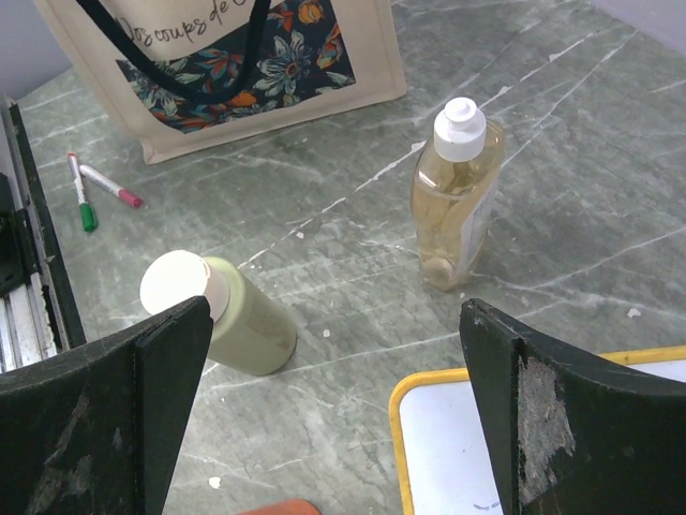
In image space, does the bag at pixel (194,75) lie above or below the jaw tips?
above
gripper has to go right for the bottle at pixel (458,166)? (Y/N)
Y
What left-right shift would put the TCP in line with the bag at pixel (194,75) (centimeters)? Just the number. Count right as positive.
-15.7
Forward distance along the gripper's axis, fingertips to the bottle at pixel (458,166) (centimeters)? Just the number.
12.5
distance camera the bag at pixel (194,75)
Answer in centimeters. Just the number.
42.6
